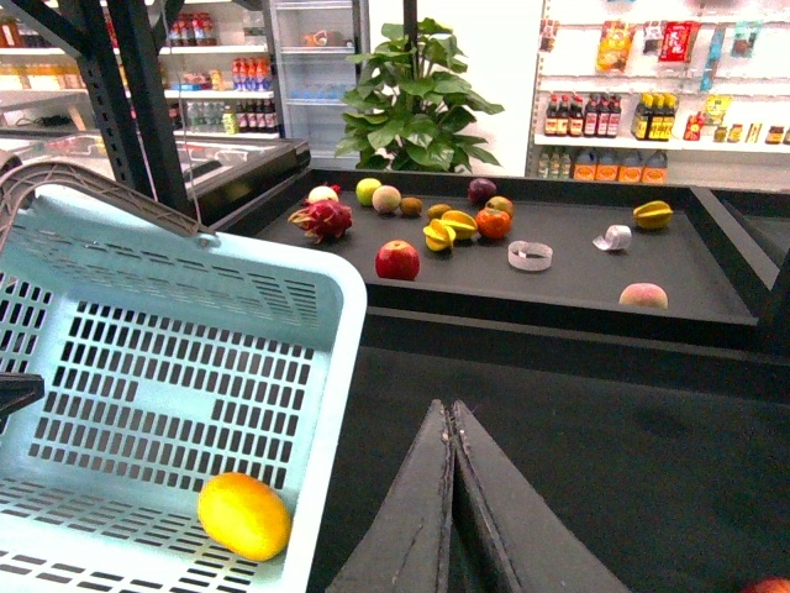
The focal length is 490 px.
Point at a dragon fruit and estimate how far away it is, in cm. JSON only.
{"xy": [322, 221], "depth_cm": 125.0}
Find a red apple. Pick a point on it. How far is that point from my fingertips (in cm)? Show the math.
Where the fingertips would meet: pixel (433, 413), depth ≈ 10.0 cm
Red apple: pixel (398, 260), depth ≈ 106.3 cm
Ahead = object depth - fingertip depth = 106.3 - 10.0 = 96.3 cm
Right of the fingertips ≈ -0.2 cm
Down from the fingertips ≈ -11.4 cm
Distance = √(ahead² + right² + down²) = √(96.3² + (-0.2)² + (-11.4)²) = 97.0 cm
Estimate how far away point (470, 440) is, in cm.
8.4
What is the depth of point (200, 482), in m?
0.519
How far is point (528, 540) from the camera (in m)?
0.063
